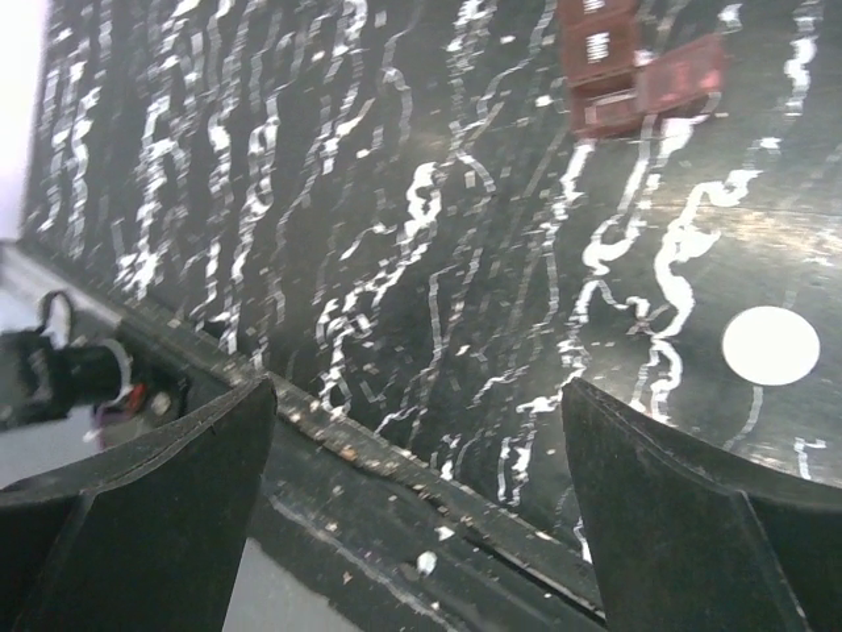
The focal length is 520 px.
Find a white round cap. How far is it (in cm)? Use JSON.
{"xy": [771, 345], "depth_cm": 26.5}
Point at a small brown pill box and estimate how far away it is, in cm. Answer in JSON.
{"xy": [637, 71], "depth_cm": 27.3}
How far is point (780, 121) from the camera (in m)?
0.260
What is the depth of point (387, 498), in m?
0.394
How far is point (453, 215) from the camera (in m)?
0.351
